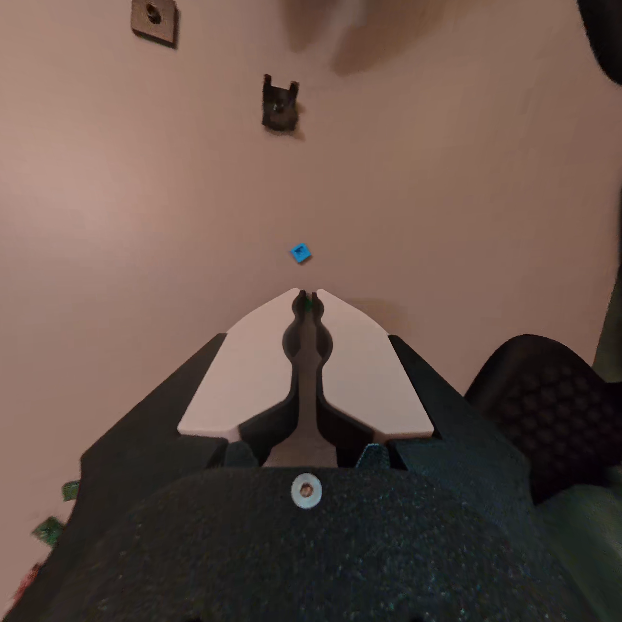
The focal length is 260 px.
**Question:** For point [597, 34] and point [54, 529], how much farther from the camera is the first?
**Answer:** 4.0 centimeters

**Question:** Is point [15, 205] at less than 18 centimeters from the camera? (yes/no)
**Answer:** yes

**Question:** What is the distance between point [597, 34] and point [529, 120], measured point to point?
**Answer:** 6.9 centimeters

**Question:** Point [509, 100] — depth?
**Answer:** 16.3 centimeters

